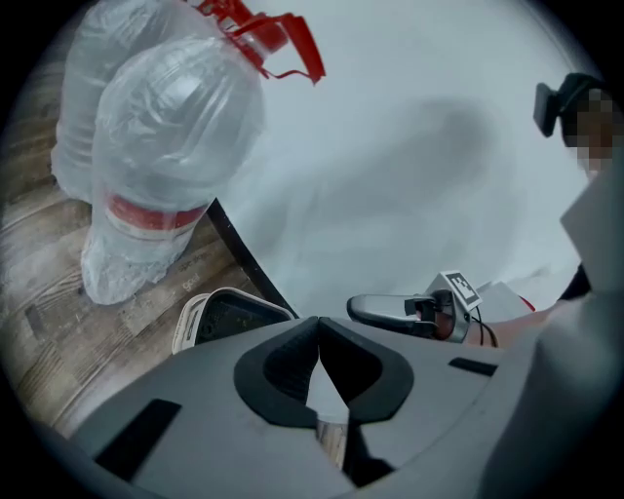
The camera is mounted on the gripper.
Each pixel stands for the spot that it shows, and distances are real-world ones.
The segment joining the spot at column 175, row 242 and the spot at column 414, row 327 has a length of 43.6 cm.
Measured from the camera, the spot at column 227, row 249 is 49.3 cm away.
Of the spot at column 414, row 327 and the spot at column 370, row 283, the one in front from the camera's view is the spot at column 414, row 327.
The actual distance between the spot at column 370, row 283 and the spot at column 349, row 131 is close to 41.9 cm.
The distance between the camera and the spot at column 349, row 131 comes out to 29.4 cm.
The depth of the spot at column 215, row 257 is 44.2 cm.
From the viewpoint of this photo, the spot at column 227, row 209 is 44.6 cm away.
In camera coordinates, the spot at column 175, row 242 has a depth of 24.9 cm.
